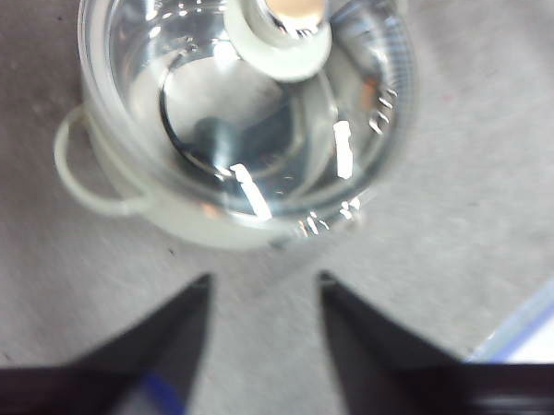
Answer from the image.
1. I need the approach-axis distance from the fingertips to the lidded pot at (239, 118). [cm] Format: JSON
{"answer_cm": 30}
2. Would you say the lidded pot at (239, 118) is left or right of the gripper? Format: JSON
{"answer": "left"}
